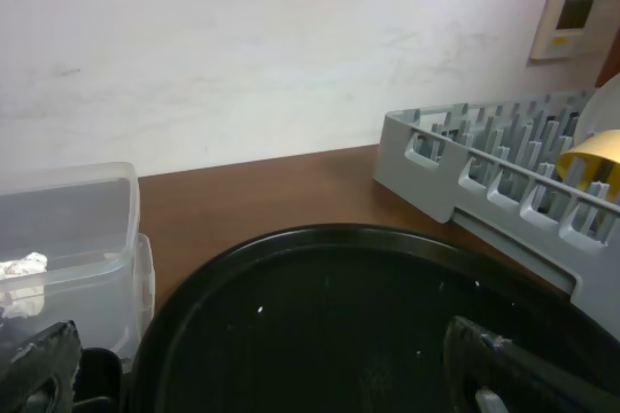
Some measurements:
To grasp the white tissue @ (20, 305), the jaws have to slide left.
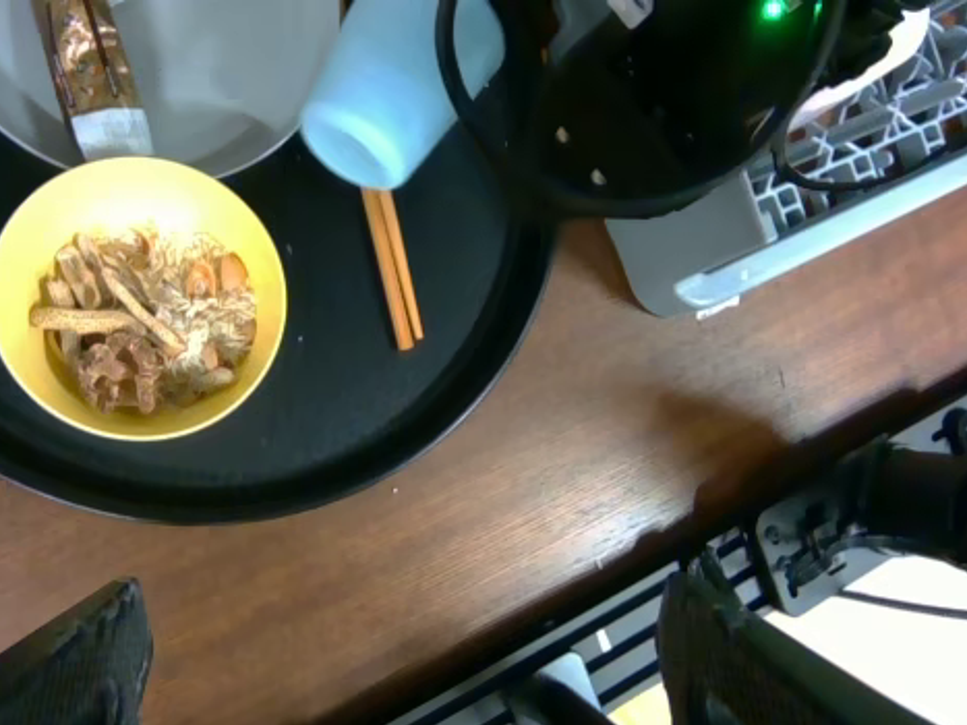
To grasp the yellow bowl @ (125, 193), the jaws have to slide left.
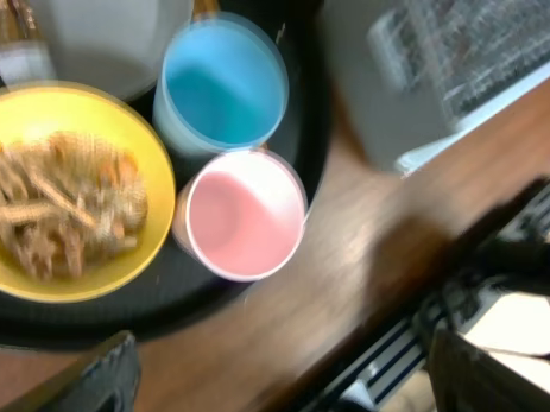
To grasp the yellow bowl @ (18, 114), the jaws have to slide left.
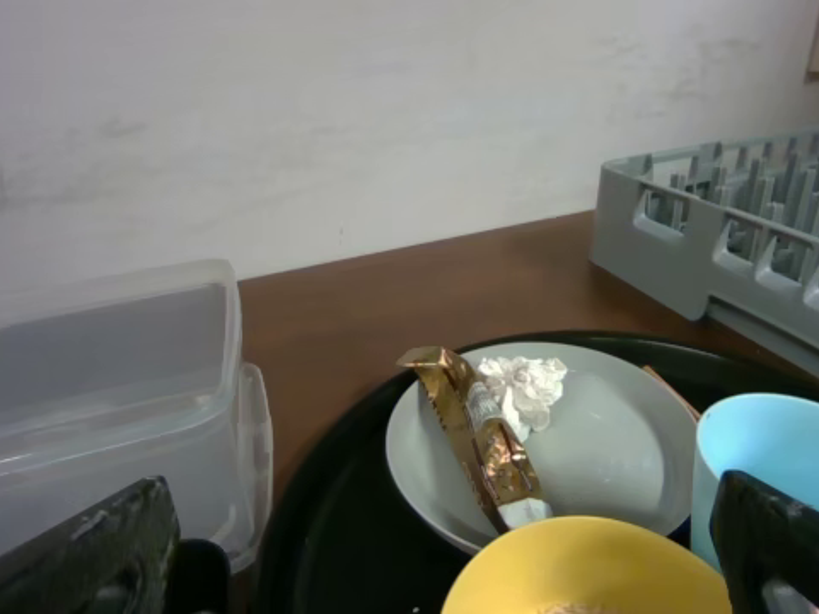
To grasp the yellow bowl @ (589, 563), the jaws have to slide right.
